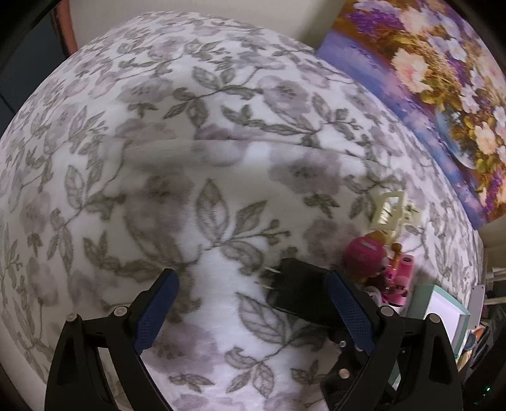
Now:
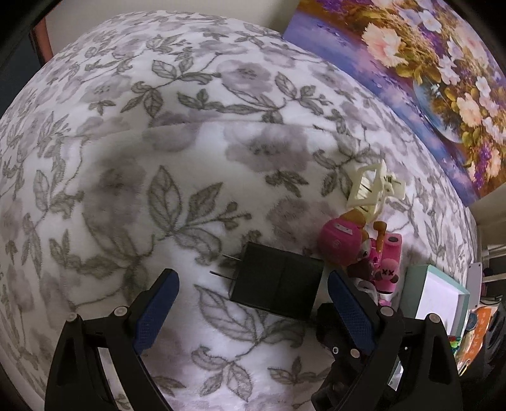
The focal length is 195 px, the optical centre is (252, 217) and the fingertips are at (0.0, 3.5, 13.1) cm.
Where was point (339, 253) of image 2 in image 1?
[362, 266]
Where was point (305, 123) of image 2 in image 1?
[339, 148]
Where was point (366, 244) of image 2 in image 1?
[384, 260]
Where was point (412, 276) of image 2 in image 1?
[419, 294]
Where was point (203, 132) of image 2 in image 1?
[251, 151]
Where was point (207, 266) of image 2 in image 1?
[248, 276]
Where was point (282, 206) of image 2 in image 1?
[317, 226]
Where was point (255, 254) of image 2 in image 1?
[290, 267]
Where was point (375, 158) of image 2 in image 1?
[397, 185]
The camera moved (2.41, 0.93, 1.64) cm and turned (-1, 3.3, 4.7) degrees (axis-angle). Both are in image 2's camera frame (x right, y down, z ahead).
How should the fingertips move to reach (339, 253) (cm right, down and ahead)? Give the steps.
In image 1: (362, 266)
Lens distortion: too large to triangulate
Depth by eye ~ 12.2 cm
Right of the camera ~ 6.0 cm
Down from the camera ~ 2.4 cm
From the fingertips = (right, down, depth) - fingertips = (6.0, 2.4, 12.2) - (0.0, 3.5, 13.1) = (6.0, -1.1, -0.9) cm
Would the fingertips close on that exact spot? no
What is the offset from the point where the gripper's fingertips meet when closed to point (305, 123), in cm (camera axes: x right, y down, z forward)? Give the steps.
In image 1: (339, 148)
Lens distortion: too large to triangulate
Depth by eye ~ 18.0 cm
Right of the camera ~ 5.6 cm
Down from the camera ~ -9.8 cm
From the fingertips = (right, down, depth) - fingertips = (5.6, -9.8, 18.0) - (0.0, 3.5, 13.1) = (5.6, -13.3, 4.9) cm
Would the fingertips close on that exact spot? no
